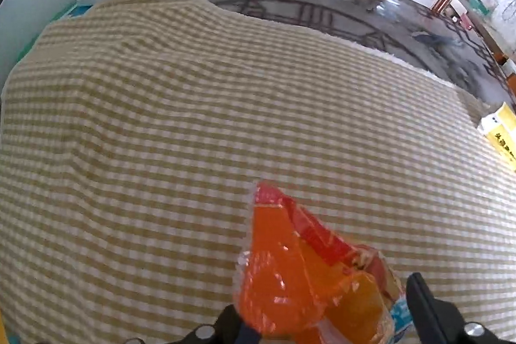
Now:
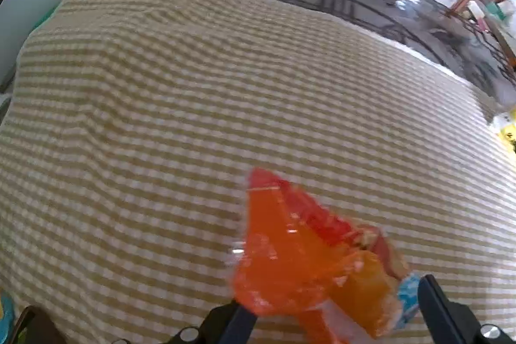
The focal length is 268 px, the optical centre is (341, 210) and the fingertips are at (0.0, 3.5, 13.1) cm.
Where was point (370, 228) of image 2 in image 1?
[367, 249]
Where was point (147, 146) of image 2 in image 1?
[134, 181]
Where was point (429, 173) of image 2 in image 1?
[417, 185]
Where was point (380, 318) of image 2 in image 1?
[373, 337]
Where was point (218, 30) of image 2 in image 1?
[196, 54]
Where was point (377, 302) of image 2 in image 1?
[371, 322]
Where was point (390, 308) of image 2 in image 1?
[383, 327]
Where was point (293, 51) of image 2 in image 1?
[273, 70]
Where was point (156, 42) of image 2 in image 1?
[134, 72]
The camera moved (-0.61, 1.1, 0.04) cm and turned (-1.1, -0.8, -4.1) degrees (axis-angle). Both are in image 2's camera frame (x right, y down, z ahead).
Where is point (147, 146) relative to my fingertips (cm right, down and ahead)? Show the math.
In image 1: (134, 181)
Lens distortion: too large to triangulate
Depth by eye ≈ 14.1 cm
Right of the camera ≈ -13.0 cm
Down from the camera ≈ -4.3 cm
Offset = (right, down, depth) − fingertips = (-13.0, -4.3, 14.1) − (0.0, 3.5, 13.1) = (-13.0, -7.8, 1.0) cm
Would the fingertips close on that exact spot? no
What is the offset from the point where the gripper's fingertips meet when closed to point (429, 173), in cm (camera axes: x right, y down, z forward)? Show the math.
In image 1: (417, 185)
Lens distortion: too large to triangulate
Depth by eye ≈ 22.8 cm
Right of the camera ≈ 7.8 cm
Down from the camera ≈ -3.3 cm
Offset = (right, down, depth) − fingertips = (7.8, -3.3, 22.8) − (0.0, 3.5, 13.1) = (7.8, -6.8, 9.7) cm
Would the fingertips close on that exact spot? no
